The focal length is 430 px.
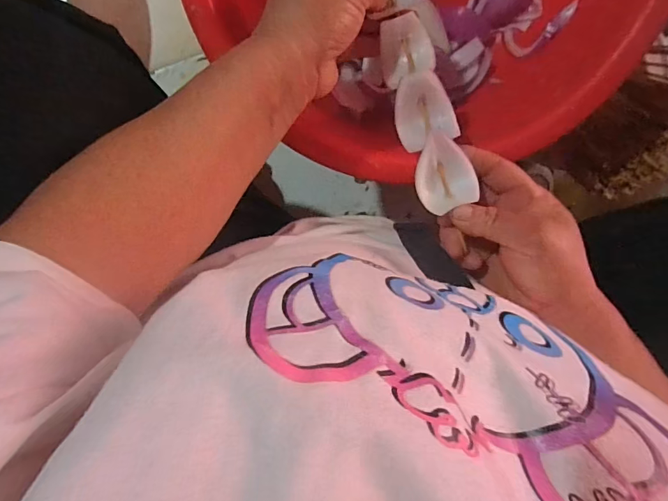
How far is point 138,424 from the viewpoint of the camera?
0.388 ft

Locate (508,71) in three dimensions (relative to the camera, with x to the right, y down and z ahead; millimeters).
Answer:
(163, -169, 409)

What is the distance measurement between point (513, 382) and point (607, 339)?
6.88 inches

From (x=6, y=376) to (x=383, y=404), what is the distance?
12.2 centimetres

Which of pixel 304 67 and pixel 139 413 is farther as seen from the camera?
pixel 304 67

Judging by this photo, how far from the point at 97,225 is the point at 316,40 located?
16.6cm

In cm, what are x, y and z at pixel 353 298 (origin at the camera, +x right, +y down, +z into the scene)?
(0.7, 1.9, 17.0)

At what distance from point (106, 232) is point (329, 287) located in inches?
4.88

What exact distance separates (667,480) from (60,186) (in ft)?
0.93

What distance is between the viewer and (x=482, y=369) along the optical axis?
165 mm

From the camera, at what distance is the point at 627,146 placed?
0.47 m

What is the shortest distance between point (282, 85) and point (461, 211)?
15.3 cm

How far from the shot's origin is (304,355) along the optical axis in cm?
14.1

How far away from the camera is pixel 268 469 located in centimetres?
11.8

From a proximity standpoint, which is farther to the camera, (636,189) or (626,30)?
(636,189)

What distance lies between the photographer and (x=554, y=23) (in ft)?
1.24

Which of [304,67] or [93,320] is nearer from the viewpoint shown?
[93,320]

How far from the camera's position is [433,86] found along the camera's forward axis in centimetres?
30.4

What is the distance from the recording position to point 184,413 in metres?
0.12

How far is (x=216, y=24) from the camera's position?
31.7cm

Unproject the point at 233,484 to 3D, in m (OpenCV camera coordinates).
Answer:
(-0.027, 0.063, 0.116)

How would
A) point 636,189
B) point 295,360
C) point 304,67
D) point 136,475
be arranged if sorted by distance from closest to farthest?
point 136,475, point 295,360, point 304,67, point 636,189

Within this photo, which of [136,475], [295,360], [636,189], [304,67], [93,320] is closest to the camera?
[136,475]
